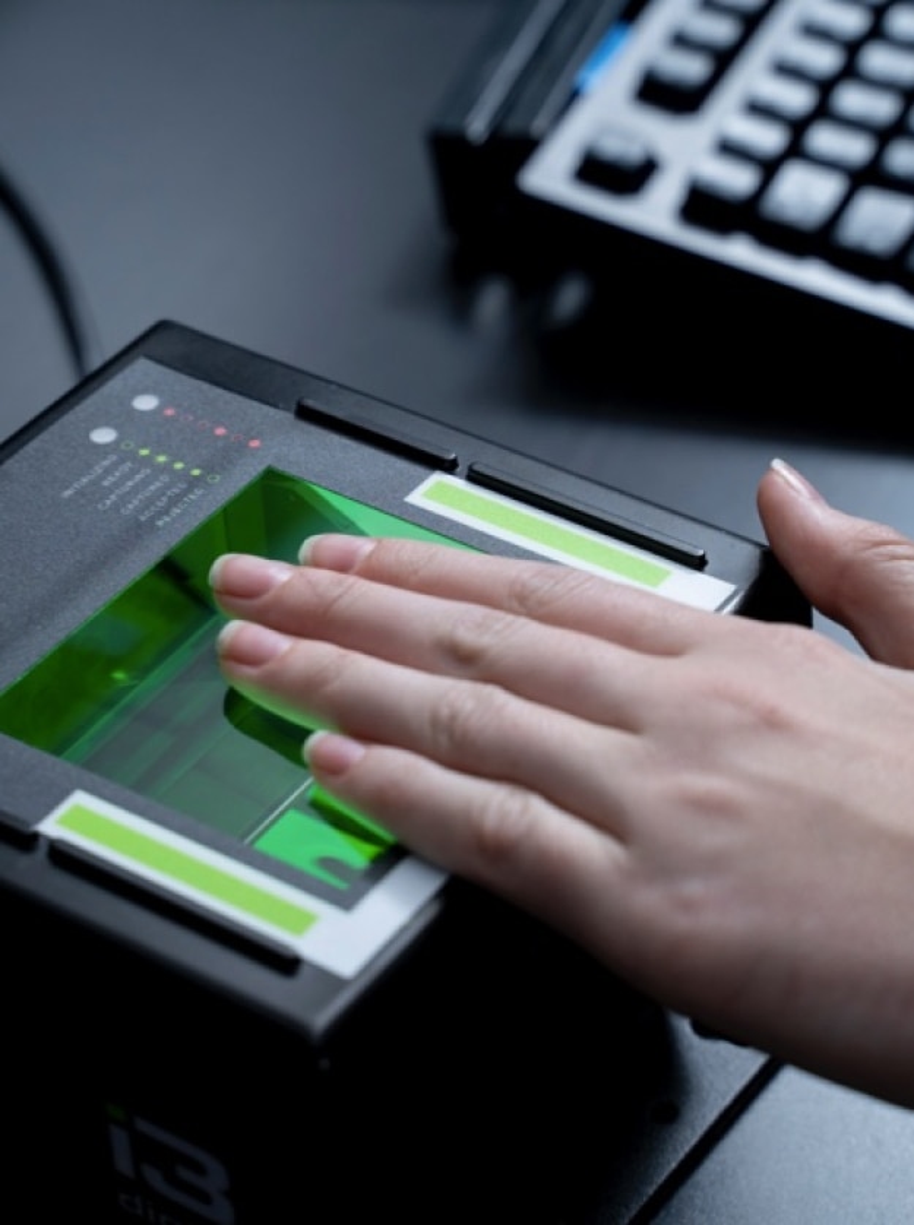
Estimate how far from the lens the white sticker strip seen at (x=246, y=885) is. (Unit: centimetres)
Roughly 42.2 cm
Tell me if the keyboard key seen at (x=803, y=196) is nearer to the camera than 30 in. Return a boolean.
True
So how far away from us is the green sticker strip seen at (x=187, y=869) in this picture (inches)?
Roughly 16.7 in
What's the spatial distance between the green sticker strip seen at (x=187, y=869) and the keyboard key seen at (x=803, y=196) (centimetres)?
Roughly 22.9 cm
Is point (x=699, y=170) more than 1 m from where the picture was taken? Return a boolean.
False
